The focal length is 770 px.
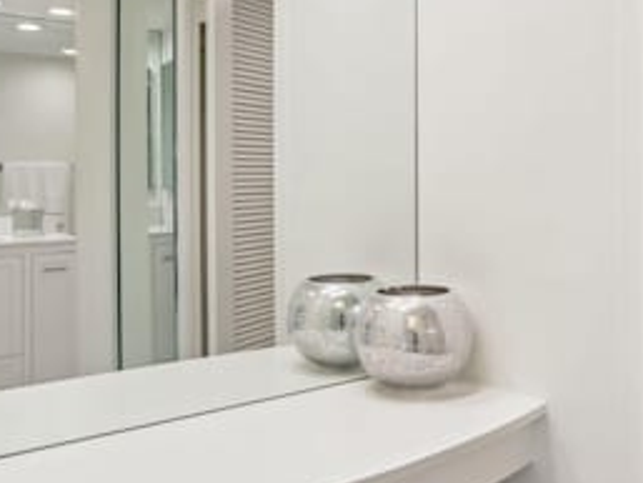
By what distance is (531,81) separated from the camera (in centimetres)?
173

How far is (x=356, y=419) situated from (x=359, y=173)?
70 cm

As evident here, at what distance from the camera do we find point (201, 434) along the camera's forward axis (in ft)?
5.54

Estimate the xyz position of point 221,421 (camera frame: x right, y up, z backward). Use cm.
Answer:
(-20, -38, -177)

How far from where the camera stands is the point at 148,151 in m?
1.86

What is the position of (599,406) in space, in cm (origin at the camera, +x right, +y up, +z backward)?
(61, -36, -163)

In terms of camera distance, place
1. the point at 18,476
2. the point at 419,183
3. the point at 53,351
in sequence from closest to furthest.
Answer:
the point at 18,476 < the point at 53,351 < the point at 419,183

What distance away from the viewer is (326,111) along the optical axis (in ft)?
6.97

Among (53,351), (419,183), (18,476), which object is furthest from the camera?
(419,183)

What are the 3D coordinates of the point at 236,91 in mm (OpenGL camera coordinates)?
(-207, 388, -2017)

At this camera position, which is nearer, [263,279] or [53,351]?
[53,351]

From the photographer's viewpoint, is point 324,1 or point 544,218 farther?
point 324,1

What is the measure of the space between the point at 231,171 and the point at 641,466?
119cm

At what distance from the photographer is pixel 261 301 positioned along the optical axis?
209 cm

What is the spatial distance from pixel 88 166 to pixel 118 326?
0.36 metres

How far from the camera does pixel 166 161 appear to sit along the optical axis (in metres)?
1.89

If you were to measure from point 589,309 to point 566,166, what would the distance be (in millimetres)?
320

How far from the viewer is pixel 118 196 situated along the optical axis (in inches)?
71.9

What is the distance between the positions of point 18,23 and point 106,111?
0.80ft

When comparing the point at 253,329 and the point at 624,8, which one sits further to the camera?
the point at 253,329

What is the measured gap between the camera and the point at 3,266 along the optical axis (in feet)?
5.65

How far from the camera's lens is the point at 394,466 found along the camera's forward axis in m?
1.46

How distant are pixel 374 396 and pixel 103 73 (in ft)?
3.17
